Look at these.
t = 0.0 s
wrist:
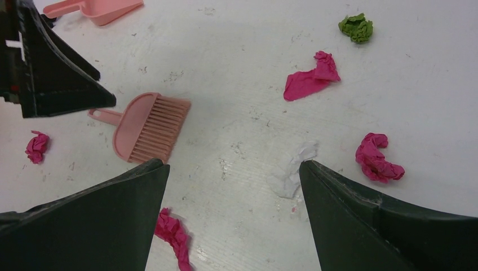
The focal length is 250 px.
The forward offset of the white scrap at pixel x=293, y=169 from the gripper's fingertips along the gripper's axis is eight centimetres.
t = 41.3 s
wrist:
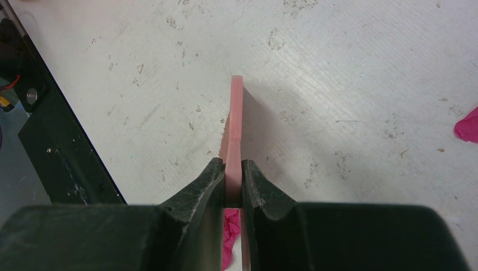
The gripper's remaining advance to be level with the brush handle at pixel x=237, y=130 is four centimetres.
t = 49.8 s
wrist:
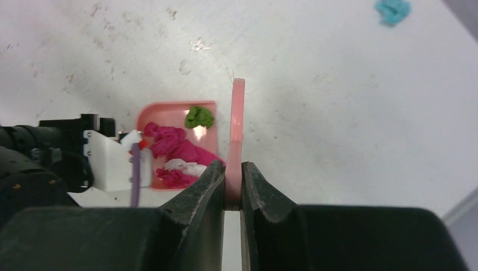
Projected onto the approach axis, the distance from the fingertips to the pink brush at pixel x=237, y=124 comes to four centimetres.
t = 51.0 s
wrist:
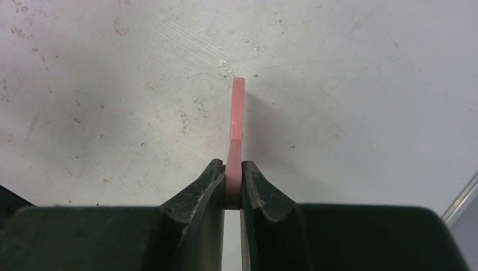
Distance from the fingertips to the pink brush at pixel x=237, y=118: five centimetres.
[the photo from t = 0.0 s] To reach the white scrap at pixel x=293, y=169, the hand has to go right.
